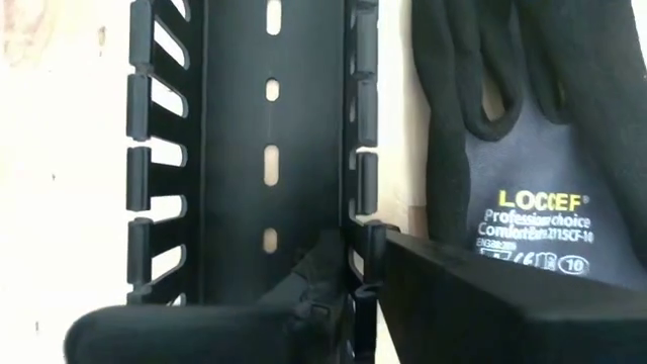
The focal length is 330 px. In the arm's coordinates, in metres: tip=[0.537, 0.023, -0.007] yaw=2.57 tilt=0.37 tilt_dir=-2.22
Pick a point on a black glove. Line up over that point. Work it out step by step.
Black glove: at (505, 151)
Where the gripper would land: (356, 238)
Offset right in the image ≈ 0.046 m
Offset up in the image ≈ 0.028 m
Image right, in the arm's axes = (cos(yaw), sin(yaw)) = (cos(2.57), sin(2.57)) = (-0.841, 0.541)
Image up, in the arm's axes = (-sin(yaw), cos(yaw)) = (-0.541, -0.841)
Move = offset right × image right + offset up × image up = 0.046 × (-0.841, 0.541) + 0.028 × (-0.541, -0.841) = (-0.054, 0.001) m
New position = tip + move = (0.537, 0.023) + (-0.054, 0.001) = (0.483, 0.024) m
Length of the move = √((-0.054)² + 0.001²) = 0.054 m
Lined up before the move (within 0.02 m)? 0.054 ≥ 0.02, so no
